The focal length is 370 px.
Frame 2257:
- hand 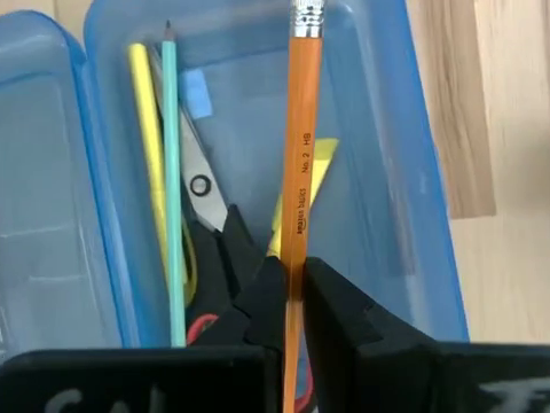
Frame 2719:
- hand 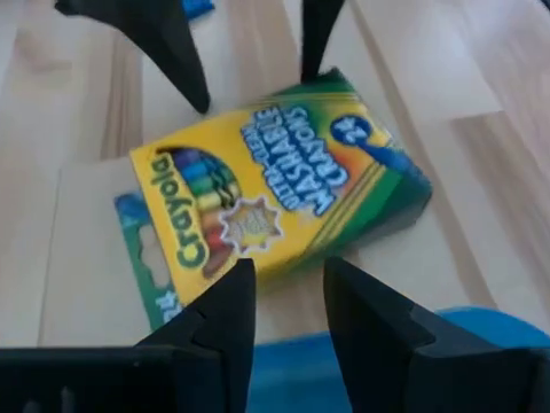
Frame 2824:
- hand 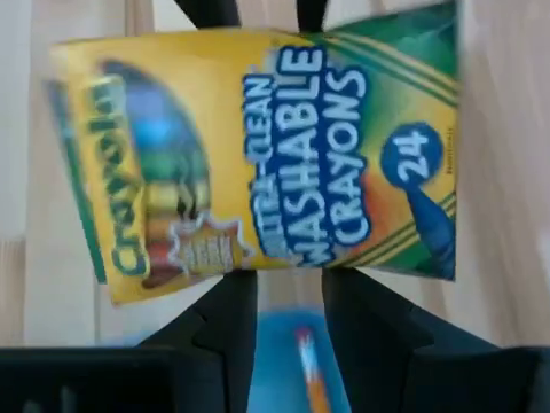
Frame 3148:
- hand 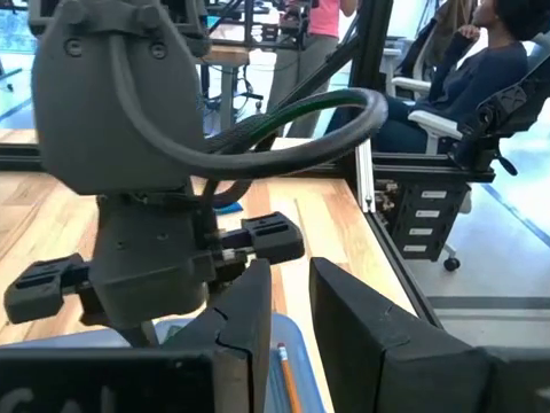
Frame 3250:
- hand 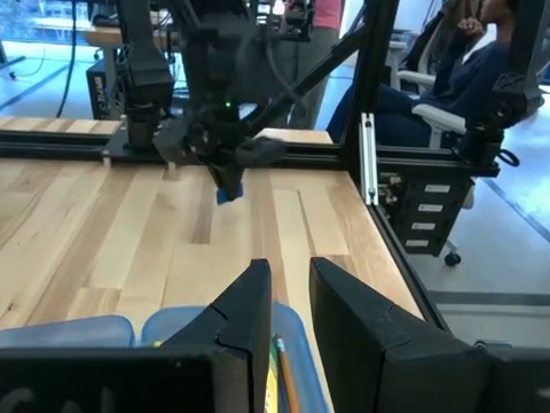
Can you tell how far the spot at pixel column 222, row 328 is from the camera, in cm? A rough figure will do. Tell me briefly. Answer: 6 cm or so.
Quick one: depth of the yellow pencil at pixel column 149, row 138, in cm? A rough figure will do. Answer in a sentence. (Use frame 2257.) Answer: The yellow pencil at pixel column 149, row 138 sits about 19 cm away.
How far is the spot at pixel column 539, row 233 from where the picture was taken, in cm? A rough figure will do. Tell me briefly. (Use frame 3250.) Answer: Close to 221 cm.
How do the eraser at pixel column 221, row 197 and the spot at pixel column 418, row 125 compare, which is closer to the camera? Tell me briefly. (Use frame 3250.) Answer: Should be the eraser at pixel column 221, row 197.
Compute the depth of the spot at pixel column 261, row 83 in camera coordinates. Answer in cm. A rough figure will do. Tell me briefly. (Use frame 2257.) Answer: Estimated at 20 cm.
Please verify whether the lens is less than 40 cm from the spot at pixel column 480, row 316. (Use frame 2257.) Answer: Yes.
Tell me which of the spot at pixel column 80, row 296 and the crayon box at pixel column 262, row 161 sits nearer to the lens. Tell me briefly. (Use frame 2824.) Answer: Closer: the crayon box at pixel column 262, row 161
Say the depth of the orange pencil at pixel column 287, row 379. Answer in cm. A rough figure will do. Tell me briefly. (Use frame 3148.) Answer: 32 cm.
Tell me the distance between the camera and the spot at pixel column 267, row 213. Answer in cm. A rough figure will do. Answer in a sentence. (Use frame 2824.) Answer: Its depth is about 7 cm.
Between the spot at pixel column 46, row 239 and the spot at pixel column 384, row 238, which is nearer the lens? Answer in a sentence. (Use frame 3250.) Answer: The spot at pixel column 46, row 239 is nearer the lens.
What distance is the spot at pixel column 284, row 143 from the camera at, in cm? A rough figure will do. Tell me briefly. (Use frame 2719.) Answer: Estimated at 15 cm.
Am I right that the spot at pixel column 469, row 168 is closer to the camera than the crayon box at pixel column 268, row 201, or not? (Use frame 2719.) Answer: No.
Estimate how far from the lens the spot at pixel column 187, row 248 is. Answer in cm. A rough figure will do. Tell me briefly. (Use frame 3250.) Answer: Somewhere near 46 cm.
